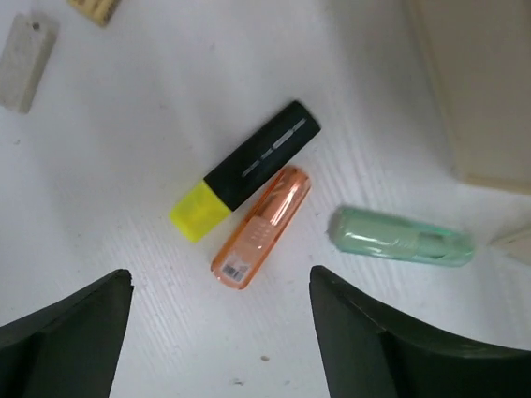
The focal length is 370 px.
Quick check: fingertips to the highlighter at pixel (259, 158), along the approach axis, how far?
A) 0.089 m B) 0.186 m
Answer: A)
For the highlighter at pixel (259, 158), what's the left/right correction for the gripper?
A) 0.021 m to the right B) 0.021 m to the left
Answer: A)
